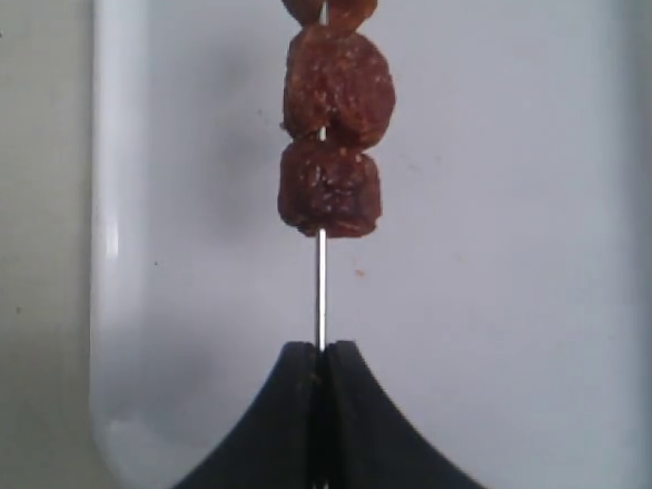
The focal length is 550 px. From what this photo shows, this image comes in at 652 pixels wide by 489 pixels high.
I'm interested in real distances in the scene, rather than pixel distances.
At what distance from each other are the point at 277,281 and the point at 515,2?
111 millimetres

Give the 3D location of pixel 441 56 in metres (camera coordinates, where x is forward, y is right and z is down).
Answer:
(0.160, 0.033, -0.055)

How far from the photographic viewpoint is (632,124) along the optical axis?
13.7 cm

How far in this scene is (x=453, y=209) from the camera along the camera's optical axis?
15.6 centimetres

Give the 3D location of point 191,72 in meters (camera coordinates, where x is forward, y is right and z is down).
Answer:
(0.217, -0.053, -0.068)

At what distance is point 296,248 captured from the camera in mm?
185

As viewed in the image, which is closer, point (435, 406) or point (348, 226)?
point (348, 226)

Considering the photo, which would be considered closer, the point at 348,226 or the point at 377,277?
the point at 348,226

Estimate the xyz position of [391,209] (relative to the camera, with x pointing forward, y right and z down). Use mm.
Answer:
(163, 19, -10)

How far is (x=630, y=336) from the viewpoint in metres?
0.135

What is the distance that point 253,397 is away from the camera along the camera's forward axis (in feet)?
0.612

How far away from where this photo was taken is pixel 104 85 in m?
0.231

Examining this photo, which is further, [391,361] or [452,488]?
[391,361]

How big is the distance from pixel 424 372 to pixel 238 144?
10.5cm

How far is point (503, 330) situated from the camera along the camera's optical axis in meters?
0.149

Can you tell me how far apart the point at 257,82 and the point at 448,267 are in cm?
10.0

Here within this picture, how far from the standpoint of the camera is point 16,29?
0.274 meters

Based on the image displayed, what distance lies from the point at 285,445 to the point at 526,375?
9.0 centimetres

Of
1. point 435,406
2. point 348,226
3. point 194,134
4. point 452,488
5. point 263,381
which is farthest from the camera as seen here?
point 194,134

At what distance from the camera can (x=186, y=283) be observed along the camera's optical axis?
0.206 meters

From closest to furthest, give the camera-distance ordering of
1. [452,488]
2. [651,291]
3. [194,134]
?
[452,488] < [651,291] < [194,134]

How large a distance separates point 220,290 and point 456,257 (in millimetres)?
87

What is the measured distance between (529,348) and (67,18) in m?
0.247
